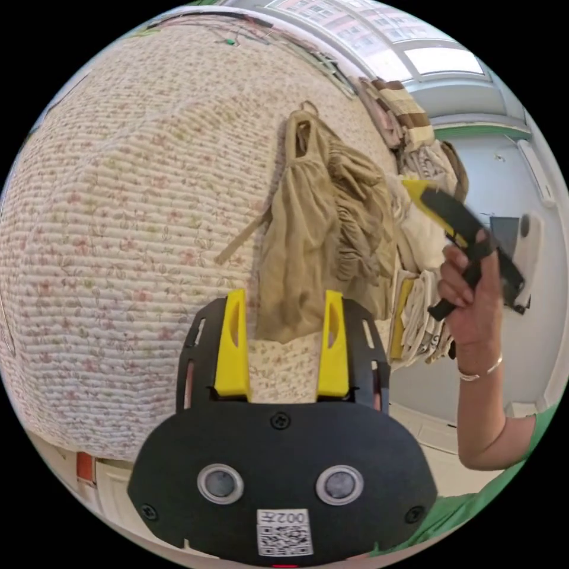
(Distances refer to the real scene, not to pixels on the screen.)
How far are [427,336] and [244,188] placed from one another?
586mm

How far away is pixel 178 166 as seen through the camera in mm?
120

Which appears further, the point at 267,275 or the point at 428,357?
the point at 428,357

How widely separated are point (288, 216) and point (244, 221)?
0.161 ft

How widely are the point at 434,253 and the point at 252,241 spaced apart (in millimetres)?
556

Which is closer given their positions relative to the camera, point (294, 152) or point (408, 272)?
point (294, 152)

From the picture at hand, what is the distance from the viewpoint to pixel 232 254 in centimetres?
16.6

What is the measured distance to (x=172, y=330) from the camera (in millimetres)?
134

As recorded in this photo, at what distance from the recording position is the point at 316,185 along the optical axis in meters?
0.179

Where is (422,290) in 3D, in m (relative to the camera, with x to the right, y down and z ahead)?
(0.407, 0.001, 0.404)

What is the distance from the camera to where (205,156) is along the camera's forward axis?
13.5cm

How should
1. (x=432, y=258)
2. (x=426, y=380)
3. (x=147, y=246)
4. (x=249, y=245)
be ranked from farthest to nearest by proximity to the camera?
(x=426, y=380), (x=432, y=258), (x=249, y=245), (x=147, y=246)

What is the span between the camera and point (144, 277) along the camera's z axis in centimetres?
11.6

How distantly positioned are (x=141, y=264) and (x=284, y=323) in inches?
6.19

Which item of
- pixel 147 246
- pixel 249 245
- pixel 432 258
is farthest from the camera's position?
pixel 432 258

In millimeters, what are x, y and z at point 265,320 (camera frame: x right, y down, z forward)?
(-23, 33, 179)

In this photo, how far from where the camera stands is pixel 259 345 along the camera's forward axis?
19.1 cm

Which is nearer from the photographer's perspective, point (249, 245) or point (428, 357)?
point (249, 245)

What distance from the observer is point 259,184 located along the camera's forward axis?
17.7 cm

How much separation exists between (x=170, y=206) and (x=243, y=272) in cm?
10.2

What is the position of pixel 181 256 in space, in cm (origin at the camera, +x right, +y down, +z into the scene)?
(-9.9, -3.2, 13.7)

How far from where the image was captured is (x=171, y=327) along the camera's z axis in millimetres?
133

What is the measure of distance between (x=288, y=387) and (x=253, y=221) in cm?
23.2
